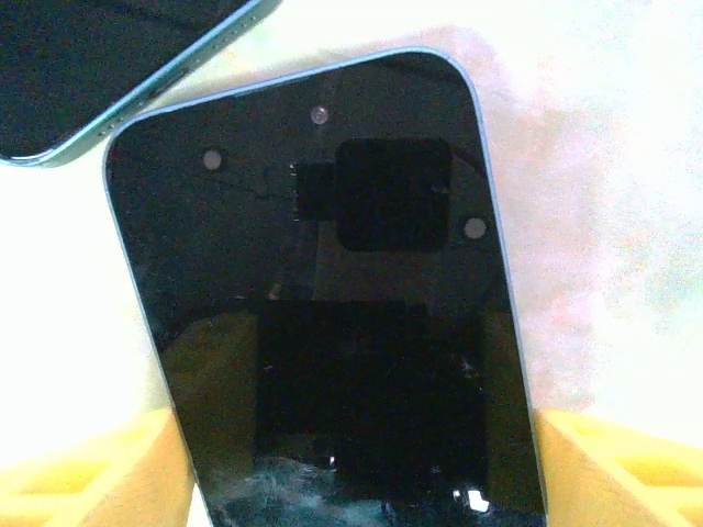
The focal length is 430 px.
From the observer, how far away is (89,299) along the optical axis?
89mm

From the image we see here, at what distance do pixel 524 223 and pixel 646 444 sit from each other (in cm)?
4.7

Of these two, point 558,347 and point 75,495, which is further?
point 558,347

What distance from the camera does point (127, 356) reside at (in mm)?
92

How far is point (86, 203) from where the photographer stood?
0.087 meters

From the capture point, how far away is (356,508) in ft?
0.287

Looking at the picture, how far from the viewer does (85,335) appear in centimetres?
9.0

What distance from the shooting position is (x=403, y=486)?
0.285 ft

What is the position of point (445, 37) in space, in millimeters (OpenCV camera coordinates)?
(19, -47, 88)

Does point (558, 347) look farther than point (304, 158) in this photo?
Yes

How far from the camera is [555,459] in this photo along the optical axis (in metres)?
0.077

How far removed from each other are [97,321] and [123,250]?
0.020m

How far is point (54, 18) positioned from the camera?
0.074 meters

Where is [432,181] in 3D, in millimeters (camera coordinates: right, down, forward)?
(15, -16, 81)

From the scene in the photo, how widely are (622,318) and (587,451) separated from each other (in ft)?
0.145

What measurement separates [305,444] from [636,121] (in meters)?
0.100
